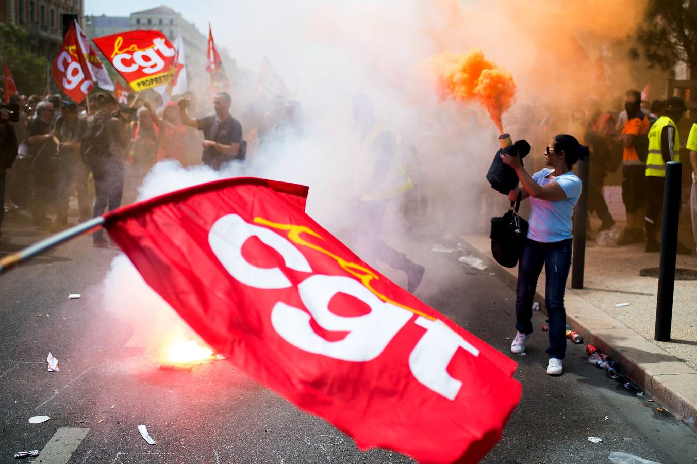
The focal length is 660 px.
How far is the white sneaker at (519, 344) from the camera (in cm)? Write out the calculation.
Edge pixels: (519, 332), (516, 354)
Physical size parallel to the image plane ≈ 16.6 cm
Size in the image = √((519 - 516)² + (354 - 332)²) = 22 px
Depth = focal length · physical size / size in the image = 660 · 16.6 / 22 = 498.0 cm
